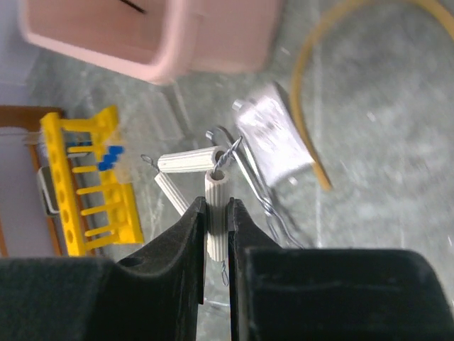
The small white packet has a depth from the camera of 32.2cm.
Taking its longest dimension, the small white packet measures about 9.5cm.
